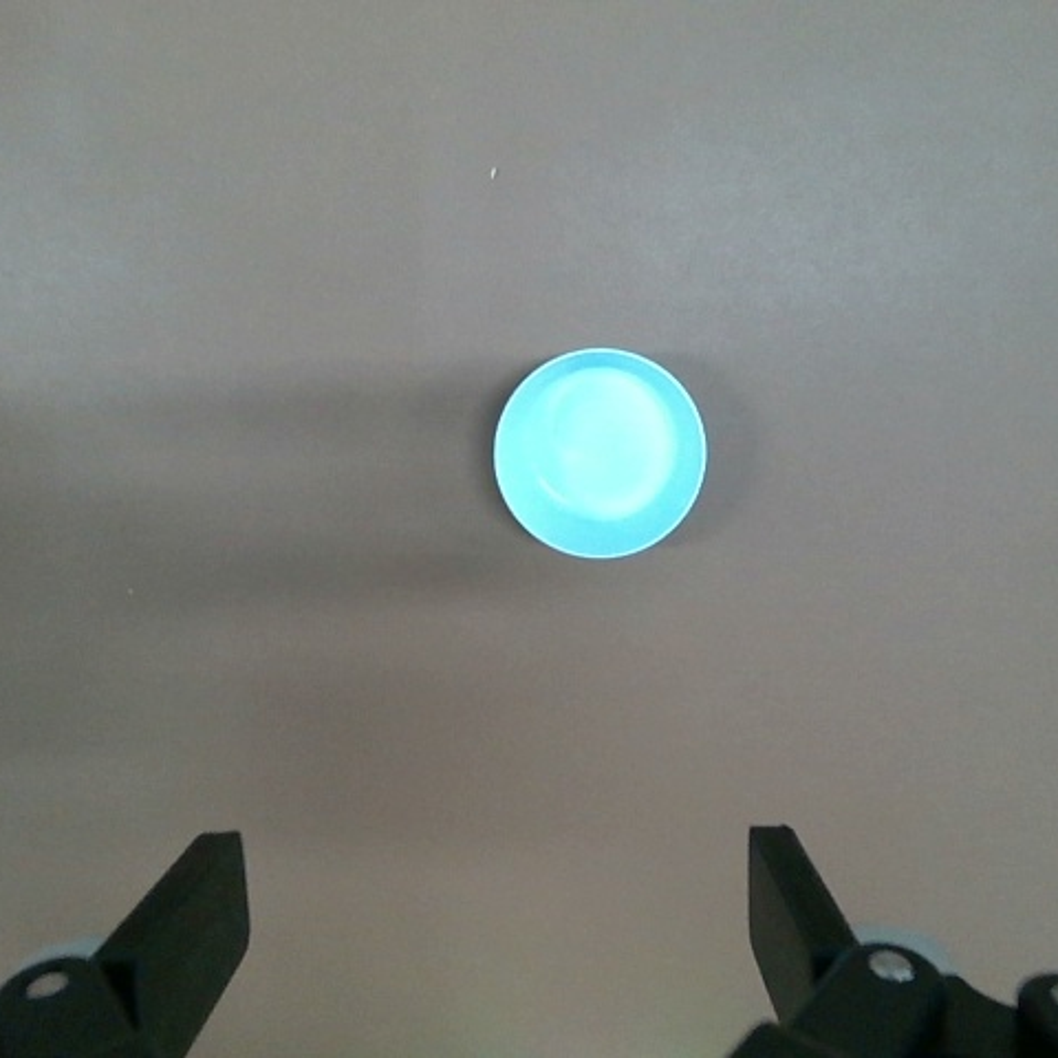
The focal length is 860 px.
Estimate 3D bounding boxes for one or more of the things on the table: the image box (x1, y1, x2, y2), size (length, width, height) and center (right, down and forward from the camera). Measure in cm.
1. light blue bowl: [494, 348, 708, 560]; [11.9, 11.8, 2.4]; [4.1, -4.6, 50.7] cm

